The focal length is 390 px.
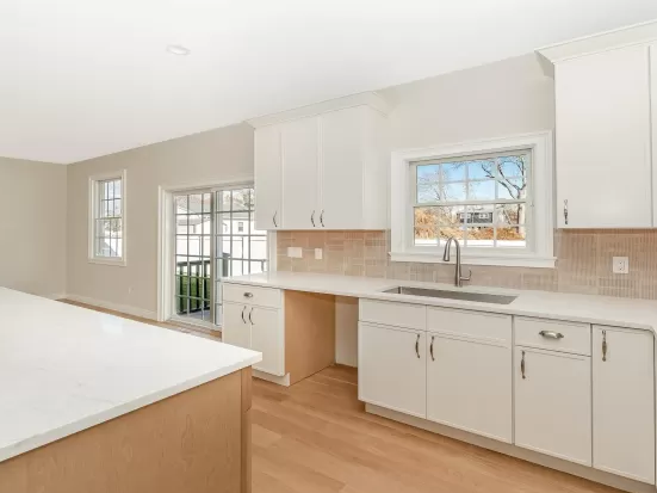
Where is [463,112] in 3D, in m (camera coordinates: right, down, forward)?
(1.03, -1.01, 2.86)

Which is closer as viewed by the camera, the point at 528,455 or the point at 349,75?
the point at 528,455

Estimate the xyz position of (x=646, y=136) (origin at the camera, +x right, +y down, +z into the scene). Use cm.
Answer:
(167, -57, 192)

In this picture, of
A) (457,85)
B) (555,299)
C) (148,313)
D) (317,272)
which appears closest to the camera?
(555,299)

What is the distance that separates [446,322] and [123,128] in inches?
168

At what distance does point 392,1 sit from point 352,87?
115 cm

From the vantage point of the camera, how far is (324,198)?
3.27 meters

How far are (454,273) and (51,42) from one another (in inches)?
122

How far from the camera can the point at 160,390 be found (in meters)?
1.01

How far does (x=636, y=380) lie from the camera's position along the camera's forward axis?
1.73m

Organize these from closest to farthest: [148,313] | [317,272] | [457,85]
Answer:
[457,85] → [317,272] → [148,313]

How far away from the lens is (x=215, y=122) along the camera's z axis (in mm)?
4364

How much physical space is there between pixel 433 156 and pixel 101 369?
2615 mm

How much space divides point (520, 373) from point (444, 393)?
0.48 m

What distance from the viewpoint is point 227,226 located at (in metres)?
4.80

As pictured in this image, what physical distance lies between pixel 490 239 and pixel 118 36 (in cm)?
283

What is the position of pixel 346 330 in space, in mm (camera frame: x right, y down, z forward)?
(177, 770, 3589)

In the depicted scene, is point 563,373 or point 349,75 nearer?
point 563,373

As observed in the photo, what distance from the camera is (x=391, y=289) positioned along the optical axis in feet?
9.34

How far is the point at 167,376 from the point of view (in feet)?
3.58

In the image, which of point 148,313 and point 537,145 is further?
point 148,313

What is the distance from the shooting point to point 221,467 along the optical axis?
117cm

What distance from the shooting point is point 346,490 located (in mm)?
1954
